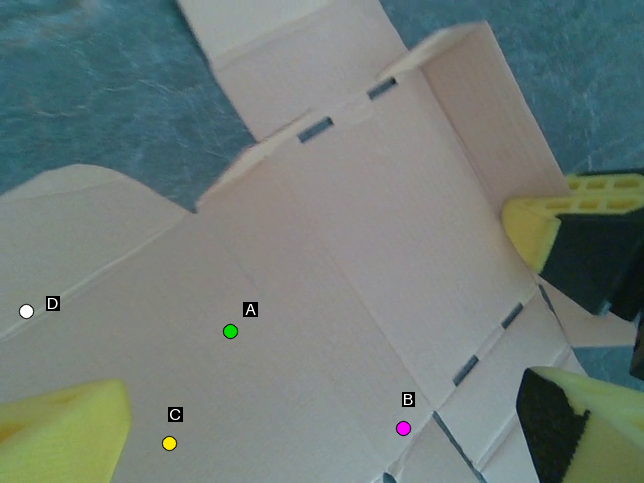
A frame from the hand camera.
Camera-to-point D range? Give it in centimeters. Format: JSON {"answer_cm": 13.3}
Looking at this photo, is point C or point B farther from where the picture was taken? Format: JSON {"answer": "point B"}
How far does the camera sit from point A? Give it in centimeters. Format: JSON {"answer_cm": 16.0}
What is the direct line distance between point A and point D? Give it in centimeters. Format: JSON {"answer_cm": 7.0}
